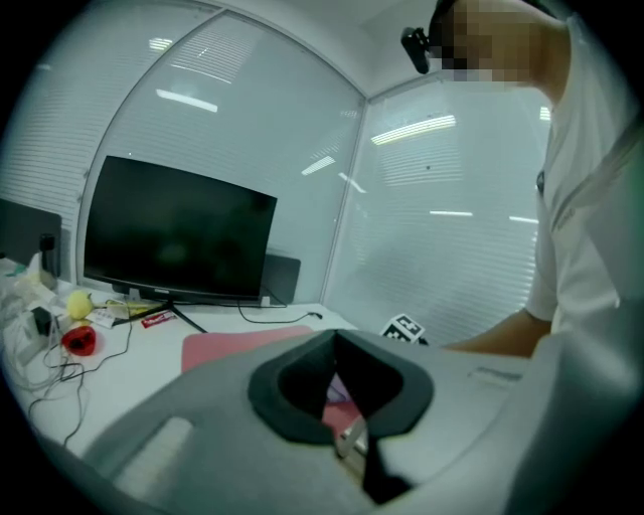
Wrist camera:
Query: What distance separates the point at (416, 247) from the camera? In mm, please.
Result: About 619 mm.
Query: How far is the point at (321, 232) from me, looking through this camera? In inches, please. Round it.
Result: Close to 35 in.
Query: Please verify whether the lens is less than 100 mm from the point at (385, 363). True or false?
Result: true
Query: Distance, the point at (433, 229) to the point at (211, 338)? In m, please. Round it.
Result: They're about 0.91 m apart.
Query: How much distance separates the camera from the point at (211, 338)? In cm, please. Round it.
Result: About 37 cm from the camera.
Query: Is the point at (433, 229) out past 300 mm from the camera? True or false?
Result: true
